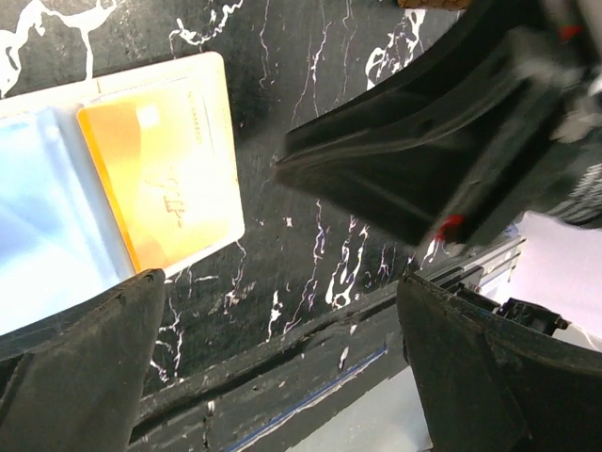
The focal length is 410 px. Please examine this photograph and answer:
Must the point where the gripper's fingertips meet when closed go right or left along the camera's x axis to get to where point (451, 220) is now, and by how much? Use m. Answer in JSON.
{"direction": "right", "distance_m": 0.074}

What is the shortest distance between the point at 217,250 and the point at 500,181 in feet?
0.503

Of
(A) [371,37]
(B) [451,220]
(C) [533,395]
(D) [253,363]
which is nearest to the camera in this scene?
(C) [533,395]

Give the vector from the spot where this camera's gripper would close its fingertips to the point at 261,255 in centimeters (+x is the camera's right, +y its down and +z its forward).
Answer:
(-1.8, 0.0, 11.9)

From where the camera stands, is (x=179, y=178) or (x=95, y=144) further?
(x=179, y=178)

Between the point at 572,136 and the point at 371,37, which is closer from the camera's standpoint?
the point at 572,136

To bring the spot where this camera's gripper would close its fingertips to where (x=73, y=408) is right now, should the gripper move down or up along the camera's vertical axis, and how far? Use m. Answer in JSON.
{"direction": "down", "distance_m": 0.020}

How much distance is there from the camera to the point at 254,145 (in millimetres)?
230

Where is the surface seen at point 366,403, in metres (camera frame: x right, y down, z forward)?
(0.081, 0.222, 0.509)

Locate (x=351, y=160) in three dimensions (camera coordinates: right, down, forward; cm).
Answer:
(2.4, -3.1, 19.4)

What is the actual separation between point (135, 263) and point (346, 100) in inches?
6.66

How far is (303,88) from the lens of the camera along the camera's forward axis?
0.241 metres

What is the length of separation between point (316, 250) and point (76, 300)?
0.174m

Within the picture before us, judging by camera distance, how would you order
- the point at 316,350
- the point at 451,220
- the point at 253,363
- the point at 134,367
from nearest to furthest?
the point at 134,367 < the point at 451,220 < the point at 253,363 < the point at 316,350

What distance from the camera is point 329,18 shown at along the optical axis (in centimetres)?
23.5

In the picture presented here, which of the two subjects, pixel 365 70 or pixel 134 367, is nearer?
pixel 134 367

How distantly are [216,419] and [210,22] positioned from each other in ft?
0.888

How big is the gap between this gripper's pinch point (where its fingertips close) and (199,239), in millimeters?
79

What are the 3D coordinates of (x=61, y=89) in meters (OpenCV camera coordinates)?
(-0.091, -0.052, 0.150)

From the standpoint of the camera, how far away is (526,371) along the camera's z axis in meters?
0.072

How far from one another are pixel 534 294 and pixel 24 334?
85.9 cm

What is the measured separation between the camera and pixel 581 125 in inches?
5.22

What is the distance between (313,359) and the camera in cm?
37.8

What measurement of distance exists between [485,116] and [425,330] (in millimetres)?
82

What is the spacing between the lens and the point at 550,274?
0.747 m

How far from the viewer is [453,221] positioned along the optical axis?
7.16 inches

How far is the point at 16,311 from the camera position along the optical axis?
16.5 cm
